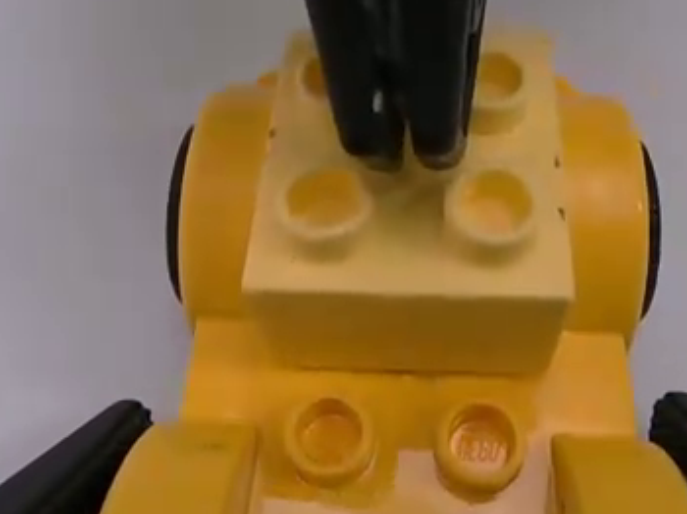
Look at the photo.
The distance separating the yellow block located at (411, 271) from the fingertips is 3 cm.
